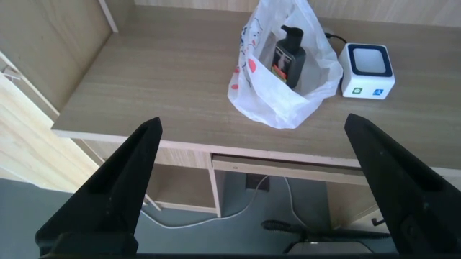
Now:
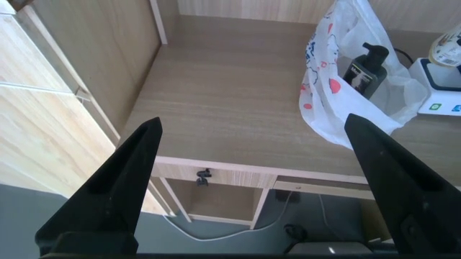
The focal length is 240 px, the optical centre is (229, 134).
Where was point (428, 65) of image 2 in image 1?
[355, 50]
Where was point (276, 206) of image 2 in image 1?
[244, 193]
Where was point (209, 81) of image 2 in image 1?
[152, 66]
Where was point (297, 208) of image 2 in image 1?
[265, 197]
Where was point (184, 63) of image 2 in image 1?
[131, 50]
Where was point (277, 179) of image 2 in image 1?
[213, 158]
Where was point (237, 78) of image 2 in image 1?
[179, 63]
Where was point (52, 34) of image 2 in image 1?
out of view
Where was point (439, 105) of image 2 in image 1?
[360, 89]
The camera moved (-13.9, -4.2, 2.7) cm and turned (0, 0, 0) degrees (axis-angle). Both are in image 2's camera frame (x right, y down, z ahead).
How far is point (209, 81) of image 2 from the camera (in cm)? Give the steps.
Match in image 1: (152, 66)
Lens distortion: small
With the camera's turn undone = (152, 66) rotated by (0, 0, 0) degrees = (152, 66)
Shift in x = 152 - 209 = -57 px
Pixels from centre = 152 - 229 = -77 px
Depth = (focal length * move right - pixels from centre * move ahead) / shift = (240 * (-13.9) - (-77) * 2.7) / (-57) = (-3336 - (-207.9)) / (-57) = -3128.1 / (-57) = 54.9 cm
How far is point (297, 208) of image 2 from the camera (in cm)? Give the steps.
Match in image 1: (265, 197)
Lens distortion: small
With the camera's turn undone = (265, 197) rotated by (0, 0, 0) degrees = (265, 197)
Shift in x = 265 - 297 = -32 px
Pixels from centre = 265 - 229 = 36 px
Depth = (focal length * move right - pixels from centre * move ahead) / shift = (240 * (-13.9) - 36 * 2.7) / (-32) = (-3336 - 97.2) / (-32) = -3433.2 / (-32) = 107.3 cm
